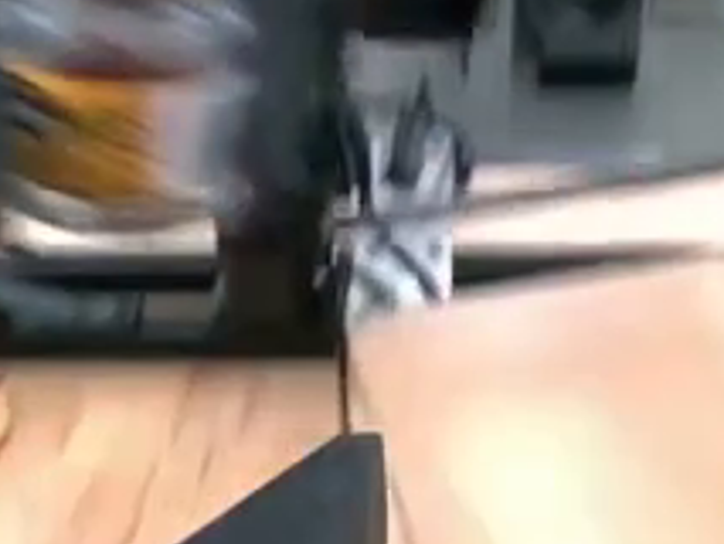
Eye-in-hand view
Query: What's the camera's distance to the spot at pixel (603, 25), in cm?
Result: 249.1 centimetres
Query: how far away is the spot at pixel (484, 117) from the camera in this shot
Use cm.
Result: 240.2 centimetres
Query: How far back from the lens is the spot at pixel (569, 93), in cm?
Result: 247.4 centimetres
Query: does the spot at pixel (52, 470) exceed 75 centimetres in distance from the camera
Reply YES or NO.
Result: NO
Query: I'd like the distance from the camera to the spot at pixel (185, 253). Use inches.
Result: 23.1 inches
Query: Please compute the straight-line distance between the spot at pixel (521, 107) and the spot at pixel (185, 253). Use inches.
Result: 75.8 inches
